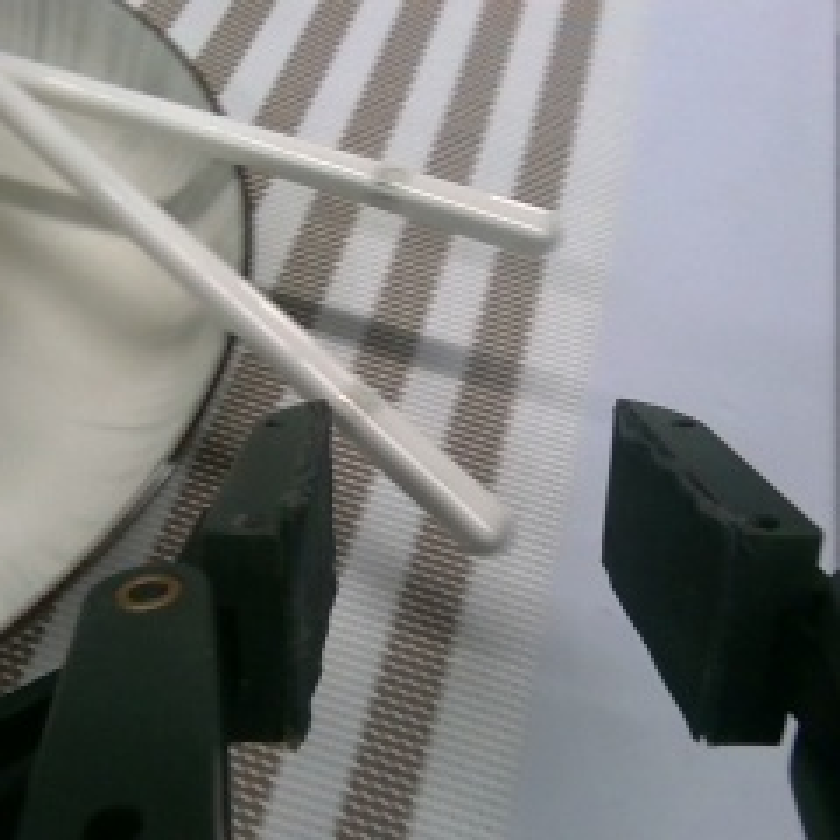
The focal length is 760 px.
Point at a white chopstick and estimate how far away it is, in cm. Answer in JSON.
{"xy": [474, 215], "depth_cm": 13.2}
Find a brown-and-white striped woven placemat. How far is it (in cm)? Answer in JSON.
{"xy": [463, 89], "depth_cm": 20.5}
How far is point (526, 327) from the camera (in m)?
0.169
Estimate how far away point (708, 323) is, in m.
0.175
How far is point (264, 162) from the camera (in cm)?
13.7
